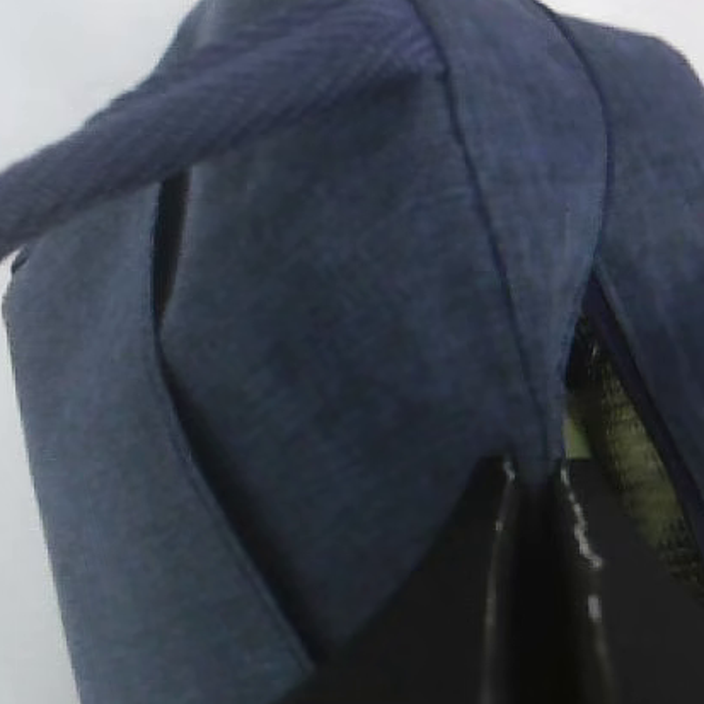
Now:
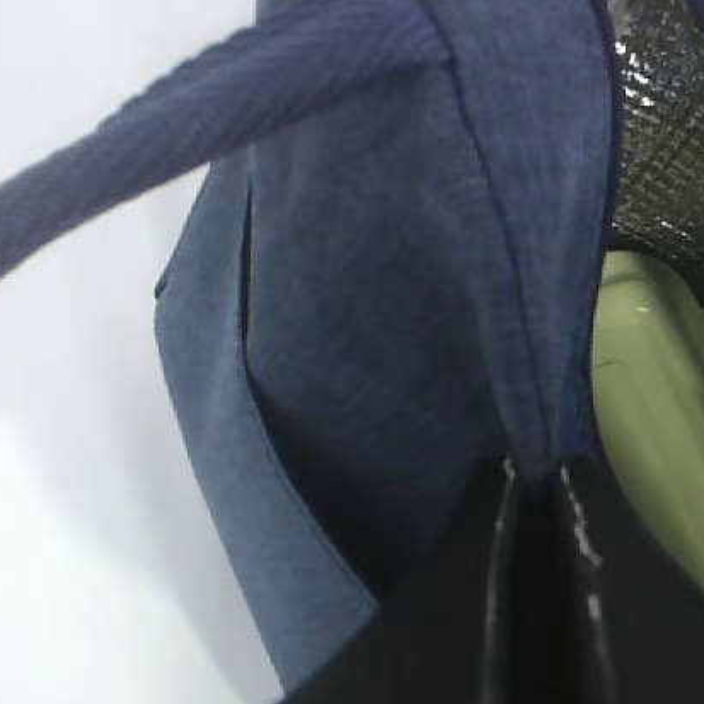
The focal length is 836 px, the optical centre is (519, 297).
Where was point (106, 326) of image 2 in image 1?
out of view
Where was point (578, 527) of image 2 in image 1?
on the gripper
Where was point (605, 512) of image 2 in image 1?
on the gripper
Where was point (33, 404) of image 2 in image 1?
out of view
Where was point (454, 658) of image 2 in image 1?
on the gripper
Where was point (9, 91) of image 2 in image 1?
out of view
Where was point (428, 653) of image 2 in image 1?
on the gripper
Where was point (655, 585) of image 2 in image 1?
on the gripper
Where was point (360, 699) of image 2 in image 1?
on the gripper
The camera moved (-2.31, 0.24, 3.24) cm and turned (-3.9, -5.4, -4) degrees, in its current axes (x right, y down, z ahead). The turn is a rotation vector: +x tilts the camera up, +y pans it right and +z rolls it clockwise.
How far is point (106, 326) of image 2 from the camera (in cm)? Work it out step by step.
Same point in image 1: out of view, so can't triangulate
Estimated depth: about 25.2 cm
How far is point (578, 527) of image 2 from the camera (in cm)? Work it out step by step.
Same point in image 1: it moves with the camera, so can't triangulate
Estimated depth: about 8.7 cm
